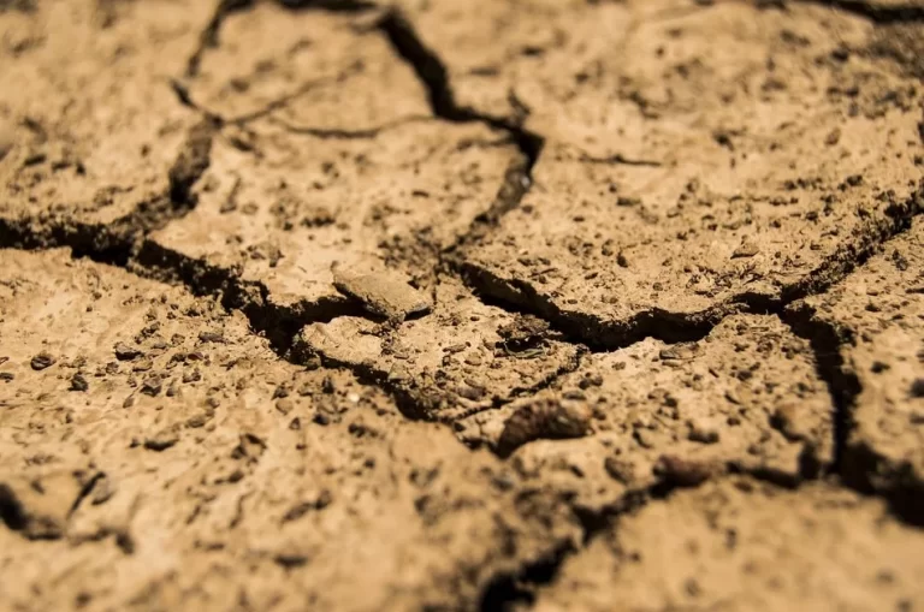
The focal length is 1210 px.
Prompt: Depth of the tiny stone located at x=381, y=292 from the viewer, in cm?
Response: 33.4

